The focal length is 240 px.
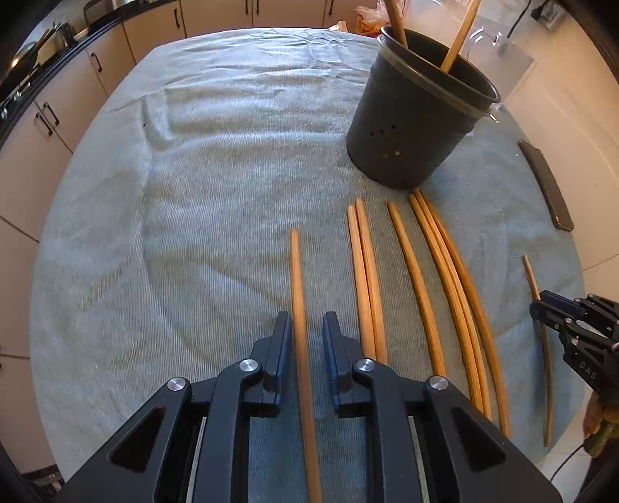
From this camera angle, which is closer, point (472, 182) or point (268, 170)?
point (268, 170)

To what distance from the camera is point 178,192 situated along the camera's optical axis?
0.145 meters

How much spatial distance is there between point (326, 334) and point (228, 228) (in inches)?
3.39

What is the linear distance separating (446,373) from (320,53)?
376 millimetres

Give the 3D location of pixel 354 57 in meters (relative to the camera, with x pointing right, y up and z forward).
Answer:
(0.065, 0.280, 0.240)

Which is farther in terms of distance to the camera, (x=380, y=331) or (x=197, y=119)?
(x=197, y=119)

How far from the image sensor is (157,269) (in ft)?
0.417

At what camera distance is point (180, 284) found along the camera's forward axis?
0.414 feet

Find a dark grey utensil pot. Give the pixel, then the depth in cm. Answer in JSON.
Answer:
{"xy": [414, 128], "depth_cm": 11.1}

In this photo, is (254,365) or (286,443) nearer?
(254,365)

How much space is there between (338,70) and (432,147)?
0.626 feet

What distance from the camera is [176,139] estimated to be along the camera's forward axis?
160 millimetres

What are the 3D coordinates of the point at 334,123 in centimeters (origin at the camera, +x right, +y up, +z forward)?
(2.3, 11.7, 18.2)

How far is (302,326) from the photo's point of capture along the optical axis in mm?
127

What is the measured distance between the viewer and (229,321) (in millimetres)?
124

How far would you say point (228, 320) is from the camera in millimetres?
124

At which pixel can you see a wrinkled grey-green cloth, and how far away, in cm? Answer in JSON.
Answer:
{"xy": [193, 194], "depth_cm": 14.6}

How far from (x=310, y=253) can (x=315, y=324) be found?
42 millimetres

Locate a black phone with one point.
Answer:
(545, 186)

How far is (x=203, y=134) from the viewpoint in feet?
0.538
